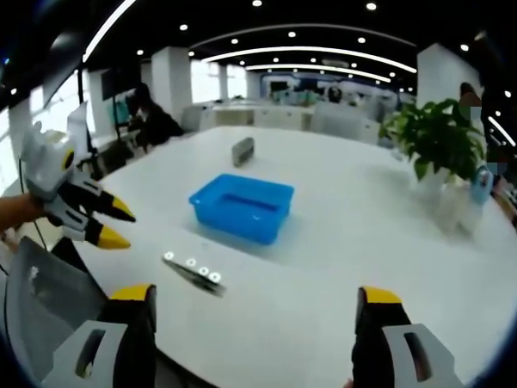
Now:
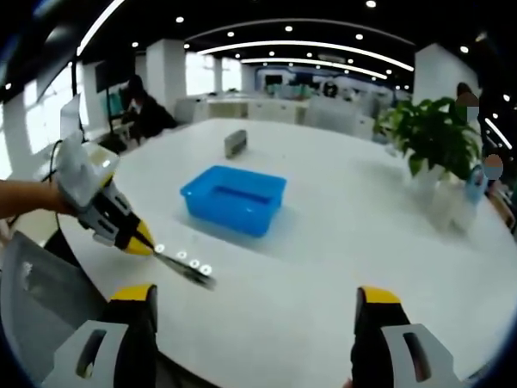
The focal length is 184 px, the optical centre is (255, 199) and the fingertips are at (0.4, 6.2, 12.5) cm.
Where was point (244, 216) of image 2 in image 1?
[252, 224]
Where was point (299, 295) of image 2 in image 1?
[305, 301]
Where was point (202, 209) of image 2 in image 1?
[211, 217]
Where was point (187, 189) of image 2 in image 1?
[196, 198]
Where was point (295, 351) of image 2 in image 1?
[300, 355]
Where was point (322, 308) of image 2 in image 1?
[326, 313]
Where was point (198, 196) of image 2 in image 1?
[206, 204]
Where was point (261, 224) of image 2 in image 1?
[269, 231]
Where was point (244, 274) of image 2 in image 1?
[252, 281]
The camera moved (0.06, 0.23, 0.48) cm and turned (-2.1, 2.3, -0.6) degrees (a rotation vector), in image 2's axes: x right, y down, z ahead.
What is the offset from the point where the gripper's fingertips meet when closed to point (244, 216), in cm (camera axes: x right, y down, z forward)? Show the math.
In image 1: (252, 224)
Lens distortion: small
Corrected for the turn = (252, 224) rotated by (2.1, -2.3, 0.6) degrees = (244, 217)
Disparity in y = 217 - 216 = 1 px, too small to triangulate
Estimated depth ~ 27.8 cm
Right of the camera = (x - centre x) * depth / focal length = (244 - 255) * 27.8 / 184 = -1.7 cm
Down from the camera = (y - centre y) * depth / focal length = (216 - 199) * 27.8 / 184 = 2.6 cm
From the fingertips = (right, down, depth) - fingertips = (-1.7, 2.6, 27.8) - (0.4, 6.2, 12.5) = (-2.1, -3.6, 15.3) cm
Would closing now pinch that exact spot? no
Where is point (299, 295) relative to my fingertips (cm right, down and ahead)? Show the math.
In image 1: (305, 301)
Lens distortion: too large to triangulate
Estimated depth ~ 21.0 cm
Right of the camera ~ 5.8 cm
Down from the camera ~ 12.5 cm
From the fingertips = (right, down, depth) - fingertips = (5.8, 12.5, 21.0) - (0.4, 6.2, 12.5) = (5.4, 6.3, 8.5) cm
Would closing now pinch that exact spot? no
